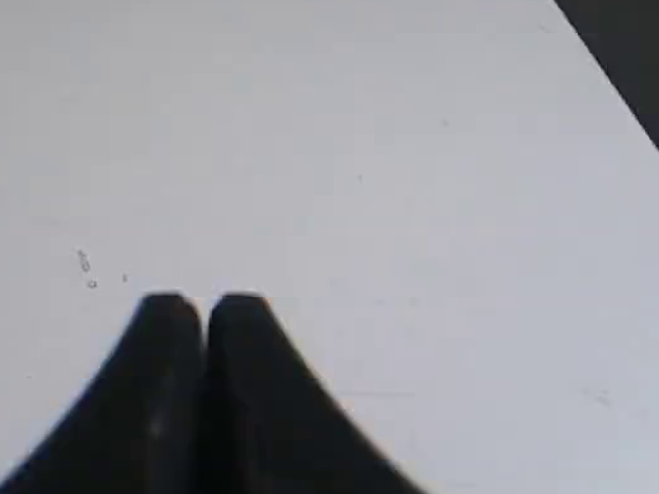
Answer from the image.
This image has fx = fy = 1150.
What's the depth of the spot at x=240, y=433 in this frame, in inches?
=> 3.5 inches
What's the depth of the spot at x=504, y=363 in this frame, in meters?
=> 0.356 meters
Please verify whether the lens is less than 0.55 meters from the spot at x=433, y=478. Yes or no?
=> yes
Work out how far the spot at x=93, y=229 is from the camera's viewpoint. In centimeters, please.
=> 37.1 centimeters
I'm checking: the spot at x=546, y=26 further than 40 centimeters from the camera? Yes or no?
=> yes
